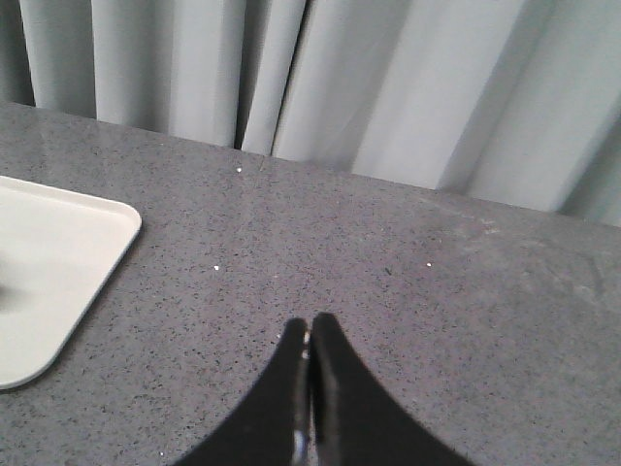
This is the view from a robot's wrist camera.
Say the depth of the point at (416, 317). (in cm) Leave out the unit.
47.0

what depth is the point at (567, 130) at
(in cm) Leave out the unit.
62.0

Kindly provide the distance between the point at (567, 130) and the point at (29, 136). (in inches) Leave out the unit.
26.5

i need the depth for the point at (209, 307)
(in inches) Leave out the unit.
17.0

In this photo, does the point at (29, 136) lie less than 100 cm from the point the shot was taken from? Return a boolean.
true

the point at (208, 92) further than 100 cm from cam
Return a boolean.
false

